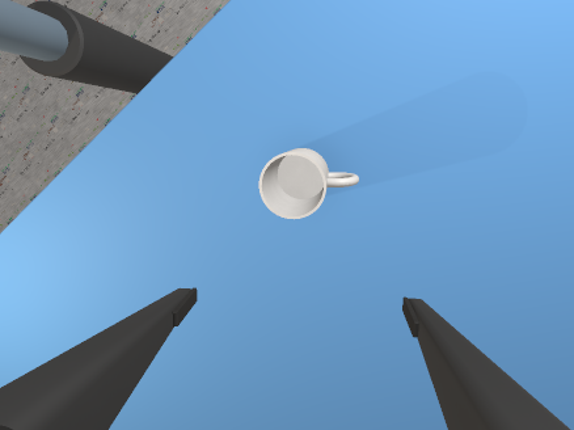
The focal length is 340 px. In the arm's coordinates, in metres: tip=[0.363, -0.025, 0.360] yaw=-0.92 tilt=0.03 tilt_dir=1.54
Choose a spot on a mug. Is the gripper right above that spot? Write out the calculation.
Mug: pixel (299, 182)
Spot straight below the gripper: (325, 188)
Offset right in the image ~ -0.034 m
Offset up in the image ~ 0.007 m
Image right, in the arm's axes = (cos(yaw), sin(yaw)) = (cos(-0.92), sin(-0.92)) = (0.606, -0.796)
Image up, in the arm's axes = (-sin(yaw), cos(yaw)) = (0.796, 0.606)
Move = offset right * image right + offset up * image up = -0.034 * (0.606, -0.796) + 0.007 * (0.796, 0.606) = (-0.015, 0.031) m
Goal = tip + move = (0.363, -0.025) + (-0.015, 0.031) = (0.348, 0.006) m
Distance to move = sqrt((-0.015)**2 + 0.031**2) = 0.034 m
Lined up (within 0.02 m)? 0.034 >= 0.02, so no
